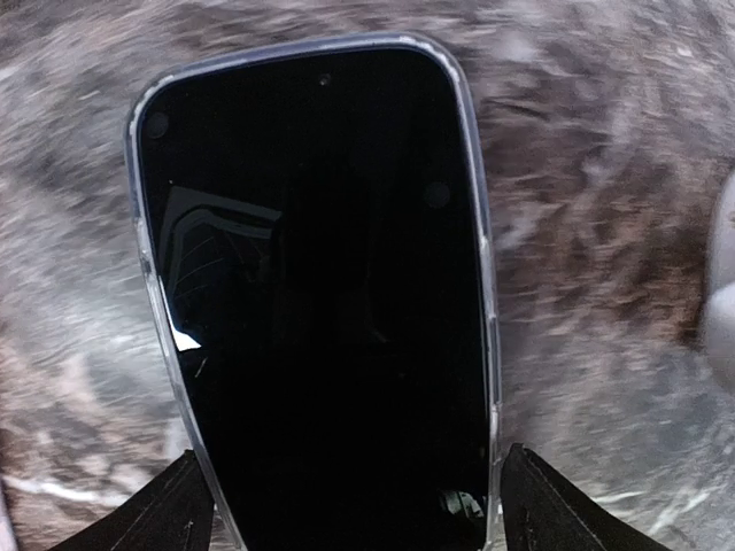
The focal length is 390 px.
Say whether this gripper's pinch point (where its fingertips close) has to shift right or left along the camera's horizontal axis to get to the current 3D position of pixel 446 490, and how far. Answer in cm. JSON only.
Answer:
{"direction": "right", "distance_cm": 2.4}

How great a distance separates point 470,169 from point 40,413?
0.140 metres

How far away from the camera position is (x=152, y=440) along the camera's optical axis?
9.3cm

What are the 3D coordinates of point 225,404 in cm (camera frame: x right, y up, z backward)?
(-3.2, -3.1, -8.8)

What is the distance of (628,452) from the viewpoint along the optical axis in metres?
0.110

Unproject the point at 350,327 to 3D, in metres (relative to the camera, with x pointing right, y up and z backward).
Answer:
(-0.001, -0.011, -0.088)

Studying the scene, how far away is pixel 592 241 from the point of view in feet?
0.316

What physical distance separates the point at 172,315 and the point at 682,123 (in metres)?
0.165

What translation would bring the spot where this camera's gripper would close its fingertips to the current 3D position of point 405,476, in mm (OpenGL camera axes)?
(13, -1, -1)

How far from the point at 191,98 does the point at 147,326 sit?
5.6cm

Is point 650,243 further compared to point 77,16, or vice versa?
point 650,243

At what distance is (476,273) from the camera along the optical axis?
0.292ft

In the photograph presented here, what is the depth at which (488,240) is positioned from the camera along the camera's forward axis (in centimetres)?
9.0

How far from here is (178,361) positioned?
0.086 m

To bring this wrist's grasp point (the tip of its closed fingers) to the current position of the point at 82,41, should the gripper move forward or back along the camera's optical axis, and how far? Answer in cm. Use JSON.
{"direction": "back", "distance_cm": 1.8}

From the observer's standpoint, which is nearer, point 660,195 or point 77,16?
point 77,16

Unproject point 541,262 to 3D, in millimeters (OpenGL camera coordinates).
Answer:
(48, 4, -96)

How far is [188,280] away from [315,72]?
0.054 metres

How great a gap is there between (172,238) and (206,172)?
1.6cm

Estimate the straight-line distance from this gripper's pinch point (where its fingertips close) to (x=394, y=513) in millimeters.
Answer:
18

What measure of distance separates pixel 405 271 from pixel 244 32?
7.0 cm

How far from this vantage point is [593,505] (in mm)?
61

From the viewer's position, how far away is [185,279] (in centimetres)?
8.3

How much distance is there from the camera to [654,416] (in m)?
0.109
